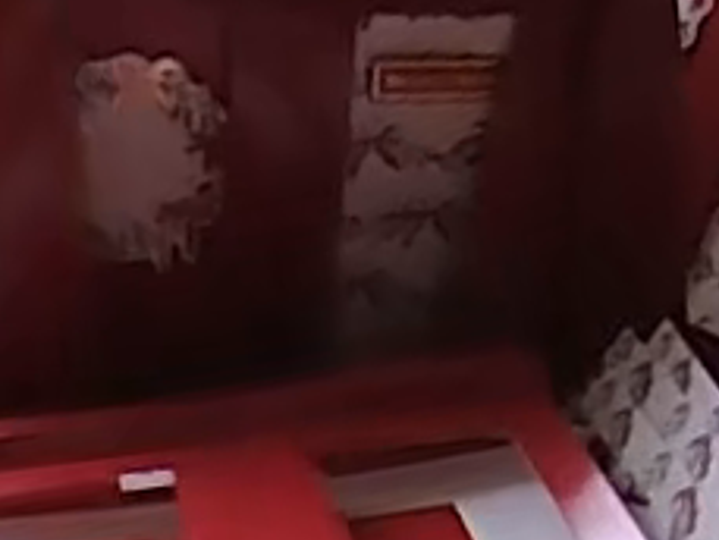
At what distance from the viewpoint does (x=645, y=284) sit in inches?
23.57

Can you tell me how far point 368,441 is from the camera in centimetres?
51.5

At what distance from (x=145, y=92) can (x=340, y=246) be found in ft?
0.286

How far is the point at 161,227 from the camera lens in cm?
57.1

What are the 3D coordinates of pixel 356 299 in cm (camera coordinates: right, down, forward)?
(-0.1, 1.0, 59.9)

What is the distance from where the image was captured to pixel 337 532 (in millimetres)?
447

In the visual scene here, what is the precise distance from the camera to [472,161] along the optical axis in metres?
0.589

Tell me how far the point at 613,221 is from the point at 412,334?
7.8cm

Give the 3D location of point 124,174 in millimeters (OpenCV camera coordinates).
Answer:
(-76, -31, 561)

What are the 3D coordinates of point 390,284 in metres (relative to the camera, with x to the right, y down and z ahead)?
(0.011, 0.005, 0.599)

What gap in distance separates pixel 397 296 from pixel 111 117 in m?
0.118

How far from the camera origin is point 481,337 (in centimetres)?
60.5

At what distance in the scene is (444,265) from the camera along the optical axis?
0.599 meters

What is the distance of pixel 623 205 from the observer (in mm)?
592

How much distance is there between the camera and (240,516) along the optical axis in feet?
1.488
